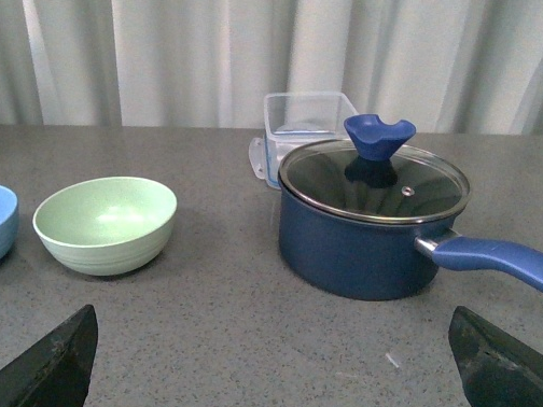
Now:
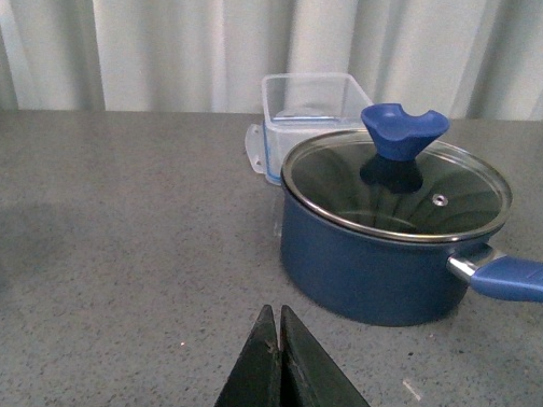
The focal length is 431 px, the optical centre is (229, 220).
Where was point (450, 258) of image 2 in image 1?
[417, 238]
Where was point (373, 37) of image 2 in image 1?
[364, 60]
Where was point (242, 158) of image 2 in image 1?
[246, 167]
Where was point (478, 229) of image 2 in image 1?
[440, 213]
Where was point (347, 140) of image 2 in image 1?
[336, 147]
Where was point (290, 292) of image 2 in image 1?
[286, 274]
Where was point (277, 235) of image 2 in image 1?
[276, 229]
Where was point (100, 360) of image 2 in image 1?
[127, 324]
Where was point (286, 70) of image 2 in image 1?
[286, 89]
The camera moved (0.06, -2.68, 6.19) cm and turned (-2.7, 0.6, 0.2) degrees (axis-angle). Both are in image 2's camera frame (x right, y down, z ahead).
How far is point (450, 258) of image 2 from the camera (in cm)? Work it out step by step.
Match in image 1: (417, 238)
Lens distortion: small
Without the rotation = (417, 238) rotated by (2.7, -0.6, -0.2) degrees = (412, 217)
Parallax in y = 217 - 258 = -41 px
Pixels from centre = 217 - 220 = -3 px
Depth = (focal length × move down - pixels from centre × move ahead) / parallax = (431 × (-2.68) - (-3) × 6.19) / (-41) = (-1155.08 - (-18.57)) / (-41) = -1136.51 / (-41) = 27.7 cm
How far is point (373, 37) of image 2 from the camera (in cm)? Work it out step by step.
Match in image 1: (364, 60)
Lens distortion: small
Without the rotation = (364, 60) rotated by (2.7, -0.6, -0.2) degrees = (361, 37)
Parallax in x = 361 - 373 = -12 px
Pixels from centre = 361 - 229 = 132 px
Depth = (focal length × move right - pixels from centre × move ahead) / parallax = (431 × 0.06 - 132 × 6.19) / (-12) = (25.86 - 817.08) / (-12) = -791.22 / (-12) = 65.9 cm
